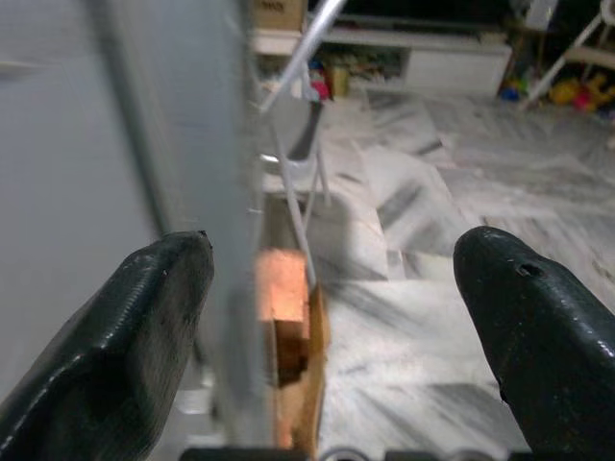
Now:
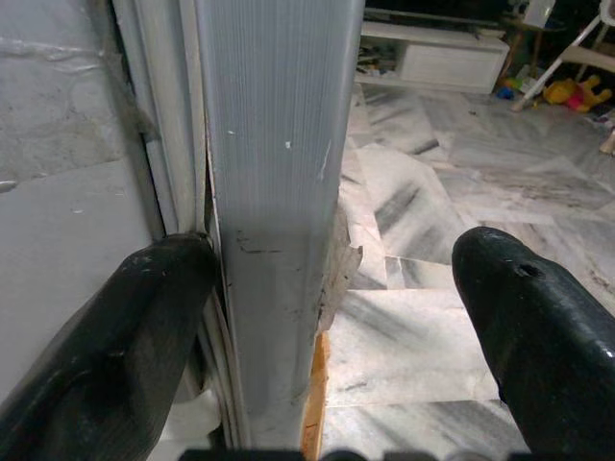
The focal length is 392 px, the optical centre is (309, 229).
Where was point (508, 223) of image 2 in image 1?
[510, 218]
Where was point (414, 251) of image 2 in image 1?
[415, 244]
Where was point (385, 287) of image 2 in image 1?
[386, 279]
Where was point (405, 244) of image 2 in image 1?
[406, 238]
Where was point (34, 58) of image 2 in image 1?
out of view
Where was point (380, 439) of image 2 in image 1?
[377, 418]
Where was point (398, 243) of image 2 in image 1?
[399, 238]
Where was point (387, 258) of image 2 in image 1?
[389, 252]
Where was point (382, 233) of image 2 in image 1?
[384, 229]
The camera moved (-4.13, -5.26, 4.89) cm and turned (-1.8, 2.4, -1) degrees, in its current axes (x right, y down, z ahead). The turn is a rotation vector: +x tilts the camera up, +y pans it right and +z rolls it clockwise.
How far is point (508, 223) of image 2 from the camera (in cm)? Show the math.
Same point in image 1: (510, 218)
Lens distortion: small
Corrected for the turn = (510, 218) rotated by (1.8, -2.4, 1) degrees = (490, 209)
Disparity in x = 490 - 508 = -18 px
Pixels from centre = 490 - 309 = 181 px
Depth = (focal length · move right - pixels from centre · move ahead) / disparity = (392 · (-4.13) - 181 · 4.89) / (-18) = (-1618.96 - 885.09) / (-18) = -2504.05 / (-18) = 139.1 cm
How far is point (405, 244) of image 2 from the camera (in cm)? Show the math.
Same point in image 1: (406, 238)
Lens distortion: small
Corrected for the turn = (406, 238) rotated by (1.8, -2.4, 1) degrees = (389, 227)
Disparity in y = 227 - 244 = -17 px
Pixels from centre = 227 - 229 = -2 px
Depth = (focal length · move down - pixels from centre · move ahead) / disparity = (392 · (-5.26) - (-2) · 4.89) / (-17) = (-2061.92 - (-9.78)) / (-17) = -2052.14 / (-17) = 120.7 cm
